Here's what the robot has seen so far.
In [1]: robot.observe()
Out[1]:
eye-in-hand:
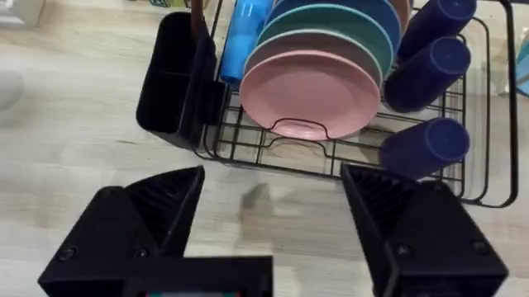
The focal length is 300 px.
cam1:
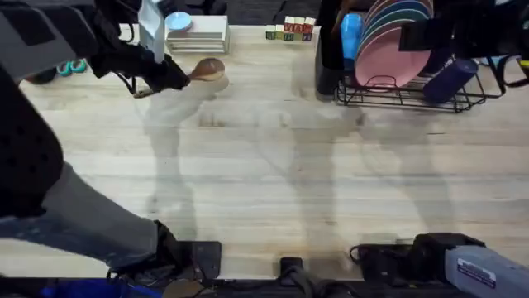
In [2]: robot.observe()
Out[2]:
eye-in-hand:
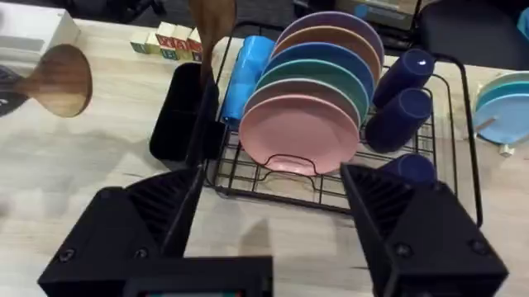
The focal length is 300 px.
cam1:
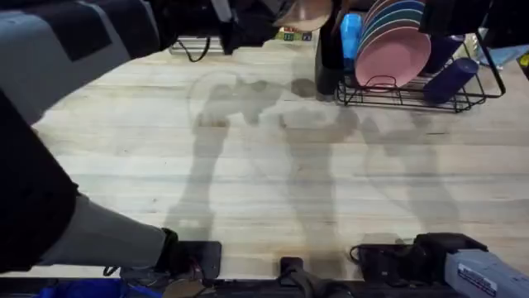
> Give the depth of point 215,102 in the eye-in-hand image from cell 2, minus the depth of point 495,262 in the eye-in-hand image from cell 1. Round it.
39 cm
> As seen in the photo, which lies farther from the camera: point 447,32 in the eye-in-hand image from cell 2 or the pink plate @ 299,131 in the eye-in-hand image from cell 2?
Point 447,32 in the eye-in-hand image from cell 2
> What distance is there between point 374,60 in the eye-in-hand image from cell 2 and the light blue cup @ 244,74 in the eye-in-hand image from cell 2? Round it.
Around 20 cm
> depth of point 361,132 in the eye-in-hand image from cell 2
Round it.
Around 55 cm
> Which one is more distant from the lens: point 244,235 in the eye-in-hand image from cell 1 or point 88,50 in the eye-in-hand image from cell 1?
Point 88,50 in the eye-in-hand image from cell 1
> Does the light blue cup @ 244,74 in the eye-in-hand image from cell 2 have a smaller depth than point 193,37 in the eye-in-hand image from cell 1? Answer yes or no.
No
